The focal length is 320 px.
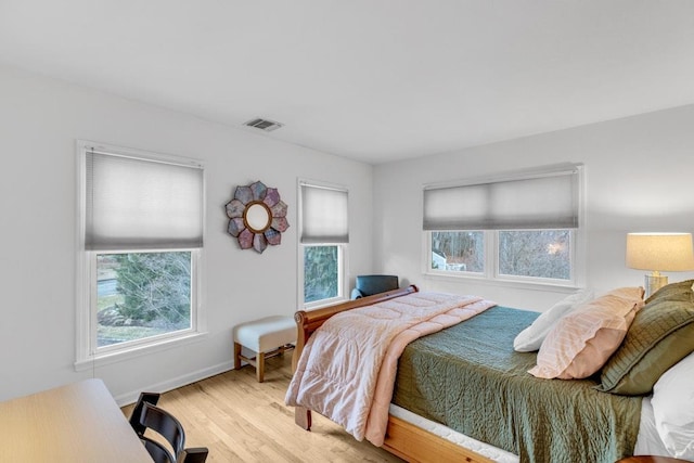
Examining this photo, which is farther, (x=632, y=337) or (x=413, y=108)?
(x=413, y=108)

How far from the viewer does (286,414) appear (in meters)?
2.46

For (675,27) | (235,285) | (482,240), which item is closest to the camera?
(675,27)

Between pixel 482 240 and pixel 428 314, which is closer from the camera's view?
pixel 428 314

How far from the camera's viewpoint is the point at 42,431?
40.8 inches

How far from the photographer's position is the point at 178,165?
2.90 meters

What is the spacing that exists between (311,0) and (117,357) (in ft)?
9.38

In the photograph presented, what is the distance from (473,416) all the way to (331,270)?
122 inches

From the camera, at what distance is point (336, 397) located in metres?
2.02

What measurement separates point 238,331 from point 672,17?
150 inches

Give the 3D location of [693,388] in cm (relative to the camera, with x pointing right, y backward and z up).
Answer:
(117, -109, -53)

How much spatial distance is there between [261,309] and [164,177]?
1.66 m

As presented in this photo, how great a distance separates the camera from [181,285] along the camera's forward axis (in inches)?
120

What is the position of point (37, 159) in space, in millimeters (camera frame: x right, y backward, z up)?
(-2153, -2242, 498)

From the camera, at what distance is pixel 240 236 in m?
3.31

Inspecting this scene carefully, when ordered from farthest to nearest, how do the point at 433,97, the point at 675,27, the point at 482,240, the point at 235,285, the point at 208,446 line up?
the point at 482,240
the point at 235,285
the point at 433,97
the point at 208,446
the point at 675,27

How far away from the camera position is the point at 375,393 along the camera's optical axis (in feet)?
6.18

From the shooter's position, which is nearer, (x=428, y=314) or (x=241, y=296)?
(x=428, y=314)

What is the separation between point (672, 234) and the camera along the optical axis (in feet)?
8.11

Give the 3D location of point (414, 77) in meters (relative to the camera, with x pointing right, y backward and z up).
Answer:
(0.48, -2.27, 1.08)

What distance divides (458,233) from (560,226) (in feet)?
3.83

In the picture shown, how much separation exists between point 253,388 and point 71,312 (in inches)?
60.1

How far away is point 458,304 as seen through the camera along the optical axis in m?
2.83
